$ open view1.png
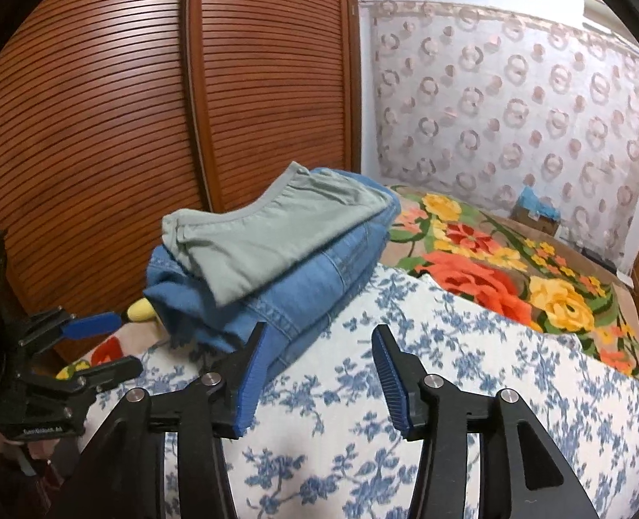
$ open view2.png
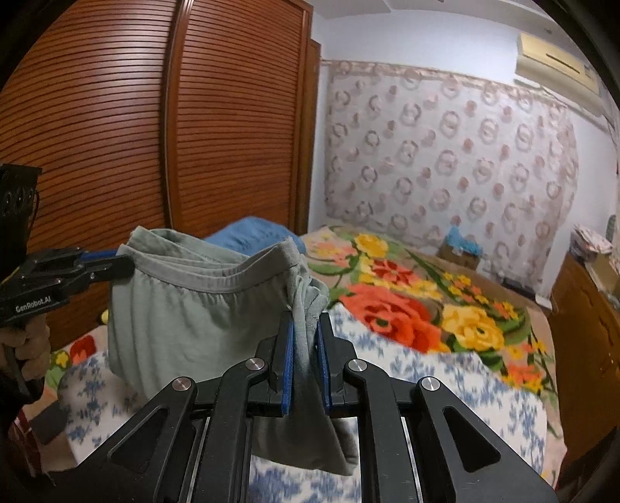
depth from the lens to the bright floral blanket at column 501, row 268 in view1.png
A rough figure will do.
Approximately 31 in
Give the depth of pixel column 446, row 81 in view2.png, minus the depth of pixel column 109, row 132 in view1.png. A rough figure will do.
30 in
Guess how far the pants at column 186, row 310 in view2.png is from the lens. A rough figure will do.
Approximately 6 in
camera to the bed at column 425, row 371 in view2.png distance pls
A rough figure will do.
Approximately 12 in
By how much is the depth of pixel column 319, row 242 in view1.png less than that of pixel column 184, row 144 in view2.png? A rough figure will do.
18 in
